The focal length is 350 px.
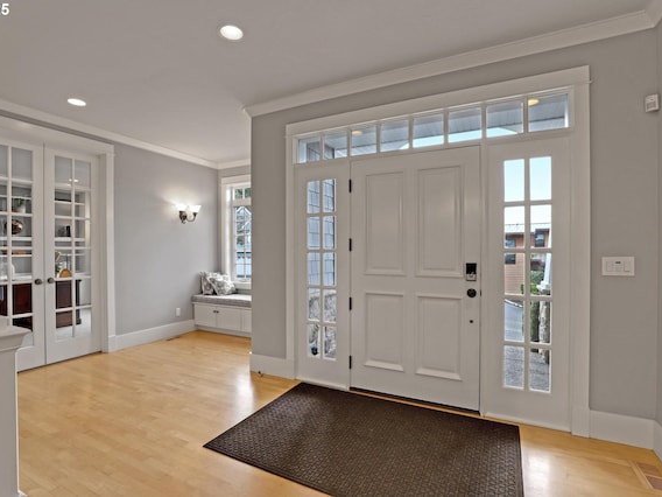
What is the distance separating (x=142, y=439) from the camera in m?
2.37

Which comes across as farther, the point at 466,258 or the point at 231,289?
the point at 231,289

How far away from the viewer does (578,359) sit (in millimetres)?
2420

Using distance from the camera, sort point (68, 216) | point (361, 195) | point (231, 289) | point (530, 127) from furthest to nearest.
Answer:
point (231, 289) → point (68, 216) → point (361, 195) → point (530, 127)

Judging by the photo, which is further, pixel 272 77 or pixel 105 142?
pixel 105 142

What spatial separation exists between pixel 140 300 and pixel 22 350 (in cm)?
132

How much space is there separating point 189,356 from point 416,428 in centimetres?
288

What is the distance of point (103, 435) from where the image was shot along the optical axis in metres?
2.41

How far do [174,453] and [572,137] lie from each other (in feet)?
11.0

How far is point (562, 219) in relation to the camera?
2.47 meters

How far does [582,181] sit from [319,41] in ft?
6.78

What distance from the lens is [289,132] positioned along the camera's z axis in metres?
3.45

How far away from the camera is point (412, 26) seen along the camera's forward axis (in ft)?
7.71

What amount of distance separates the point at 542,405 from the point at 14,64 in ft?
15.8

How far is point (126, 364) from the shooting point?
390 cm

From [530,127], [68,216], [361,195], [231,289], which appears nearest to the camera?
[530,127]

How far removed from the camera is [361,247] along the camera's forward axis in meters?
3.15

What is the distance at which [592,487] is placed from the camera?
1908mm

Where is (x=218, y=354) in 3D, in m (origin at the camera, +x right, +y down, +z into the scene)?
(-1.38, 1.30, 4.31)

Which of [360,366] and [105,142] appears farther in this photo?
[105,142]

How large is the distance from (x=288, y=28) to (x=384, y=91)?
1010mm

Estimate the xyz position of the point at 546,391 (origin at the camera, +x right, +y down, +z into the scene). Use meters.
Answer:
(1.55, 1.03, 2.54)

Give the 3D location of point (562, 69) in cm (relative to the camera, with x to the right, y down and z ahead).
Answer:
(161, -125, 246)
